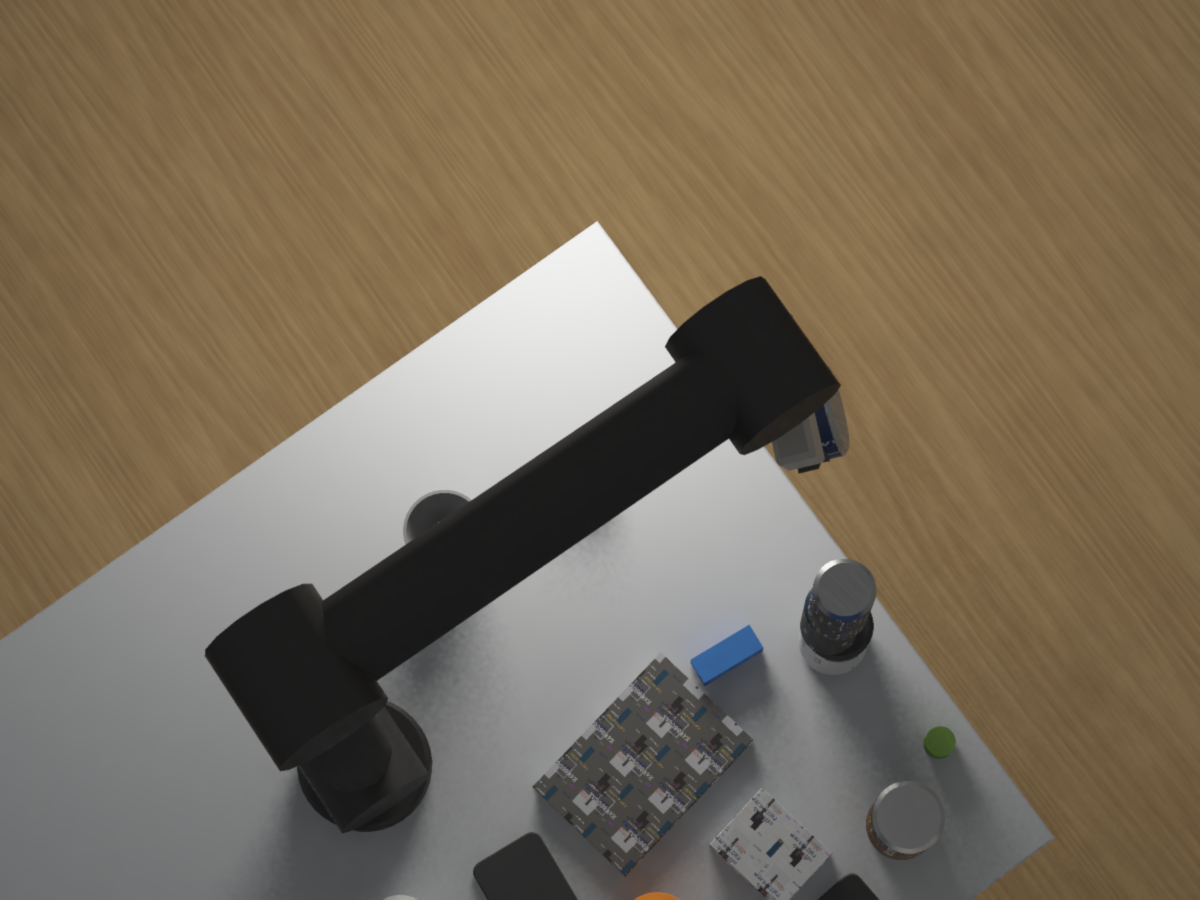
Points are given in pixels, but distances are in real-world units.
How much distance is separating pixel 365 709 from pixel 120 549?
155.4 centimetres

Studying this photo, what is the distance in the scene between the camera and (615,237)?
3.750m

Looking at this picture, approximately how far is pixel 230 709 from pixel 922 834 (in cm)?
67.8

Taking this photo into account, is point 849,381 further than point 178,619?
Yes

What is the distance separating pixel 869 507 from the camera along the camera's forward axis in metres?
3.674

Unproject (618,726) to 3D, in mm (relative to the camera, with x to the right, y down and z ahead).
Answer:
(18, 263, 2837)

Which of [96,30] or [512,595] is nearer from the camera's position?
[512,595]

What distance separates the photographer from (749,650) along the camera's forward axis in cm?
283.3

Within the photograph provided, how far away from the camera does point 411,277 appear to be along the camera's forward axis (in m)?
3.749

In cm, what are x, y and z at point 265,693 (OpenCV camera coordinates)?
(-24.5, 17.9, 218.5)

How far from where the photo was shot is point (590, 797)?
9.269ft

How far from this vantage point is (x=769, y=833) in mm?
2804

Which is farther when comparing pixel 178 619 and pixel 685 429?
pixel 178 619

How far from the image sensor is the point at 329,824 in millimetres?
2848

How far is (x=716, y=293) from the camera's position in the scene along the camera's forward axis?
3731 millimetres

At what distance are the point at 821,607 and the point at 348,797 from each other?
0.509 meters

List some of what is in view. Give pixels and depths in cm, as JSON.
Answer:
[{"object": "cylinder", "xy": [939, 742], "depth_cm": 281.4}]

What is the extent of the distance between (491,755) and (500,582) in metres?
0.637
